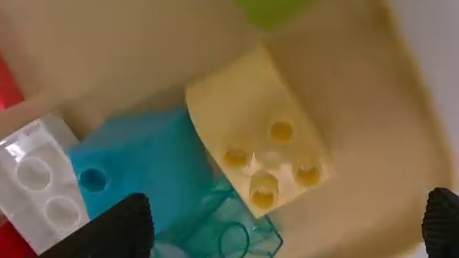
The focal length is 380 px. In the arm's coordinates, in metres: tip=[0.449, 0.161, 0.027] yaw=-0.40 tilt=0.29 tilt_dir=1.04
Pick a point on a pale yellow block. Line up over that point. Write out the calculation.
Pale yellow block: at (245, 119)
Where the gripper would land: (285, 163)
Gap right in the image ≈ -0.013 m
Gap up in the image ≈ 0.015 m
Image right, in the arm's axes = (cos(yaw), sin(yaw)) = (cos(-0.40), sin(-0.40)) = (0.921, -0.389)
Image up, in the arm's axes = (-sin(yaw), cos(yaw)) = (0.389, 0.921)
Move = gap right × image right + gap up × image up = -0.013 × (0.921, -0.389) + 0.015 × (0.389, 0.921) = (-0.006, 0.019) m
New position = tip + move = (0.449, 0.161) + (-0.006, 0.019) = (0.443, 0.180) m
Distance to move = √((-0.006)² + 0.019²) = 0.01992 m
Already lined up (within 0.02 m)? 0.01992 < 0.02, so yes
